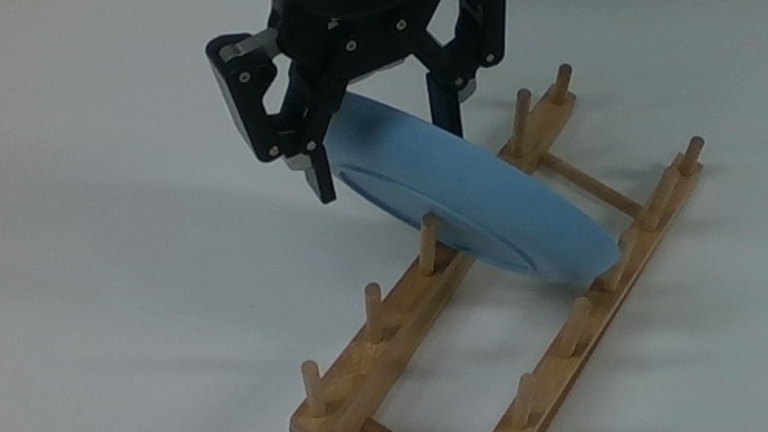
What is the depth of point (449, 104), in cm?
67.8
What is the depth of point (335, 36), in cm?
61.1
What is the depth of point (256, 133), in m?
0.62
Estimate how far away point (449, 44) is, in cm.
67.3
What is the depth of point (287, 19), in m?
0.60
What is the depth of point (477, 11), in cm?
64.9
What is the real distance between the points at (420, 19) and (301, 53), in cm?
5.9
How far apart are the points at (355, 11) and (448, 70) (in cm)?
9.1
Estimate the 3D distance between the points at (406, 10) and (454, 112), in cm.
7.9
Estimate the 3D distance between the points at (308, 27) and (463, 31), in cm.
9.9
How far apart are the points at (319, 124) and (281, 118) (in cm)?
2.0
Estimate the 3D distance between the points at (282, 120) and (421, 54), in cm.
7.2
